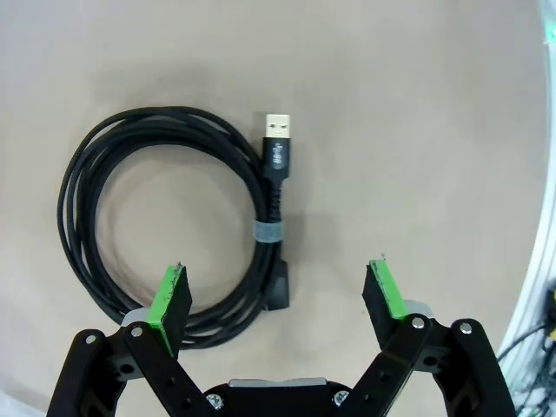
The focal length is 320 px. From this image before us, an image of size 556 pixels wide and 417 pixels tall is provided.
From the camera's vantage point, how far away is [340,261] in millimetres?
194

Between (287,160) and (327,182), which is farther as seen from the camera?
(327,182)

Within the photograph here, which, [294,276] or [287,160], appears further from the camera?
[294,276]

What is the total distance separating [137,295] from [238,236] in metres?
0.086

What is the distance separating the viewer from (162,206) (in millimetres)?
188

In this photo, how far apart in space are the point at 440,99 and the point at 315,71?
0.083 m

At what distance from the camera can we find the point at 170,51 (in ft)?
0.556

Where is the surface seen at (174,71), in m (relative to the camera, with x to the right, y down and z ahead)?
(-0.063, -0.087, 0.172)

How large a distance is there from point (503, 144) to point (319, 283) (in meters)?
0.163

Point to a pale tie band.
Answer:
[268,231]

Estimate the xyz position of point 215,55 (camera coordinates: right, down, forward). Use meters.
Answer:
(-0.037, -0.095, 0.170)

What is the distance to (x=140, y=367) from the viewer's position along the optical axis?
81 mm

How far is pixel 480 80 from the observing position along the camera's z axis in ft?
0.560

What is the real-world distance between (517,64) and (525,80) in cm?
1.3

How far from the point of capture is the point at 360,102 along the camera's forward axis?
17.6cm

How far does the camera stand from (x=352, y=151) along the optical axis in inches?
7.14

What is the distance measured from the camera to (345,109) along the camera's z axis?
177mm

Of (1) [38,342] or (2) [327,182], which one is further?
(1) [38,342]
